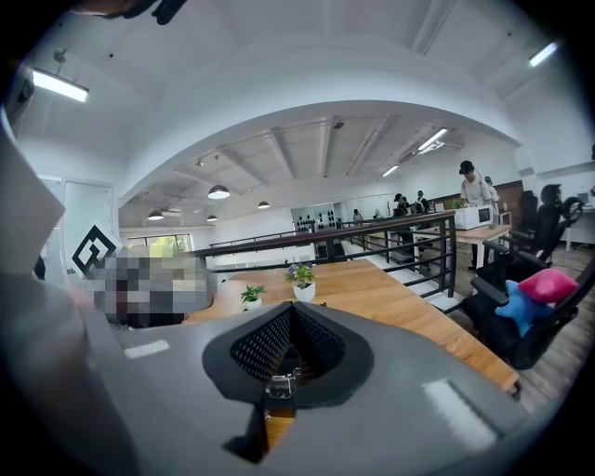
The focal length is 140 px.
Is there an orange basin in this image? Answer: No.
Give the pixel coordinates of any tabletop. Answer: 391,300
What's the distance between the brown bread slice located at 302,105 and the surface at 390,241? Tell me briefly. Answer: I can't tell, because I don't see any brown bread slice.
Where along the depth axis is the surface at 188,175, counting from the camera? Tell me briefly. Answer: About 362 centimeters.
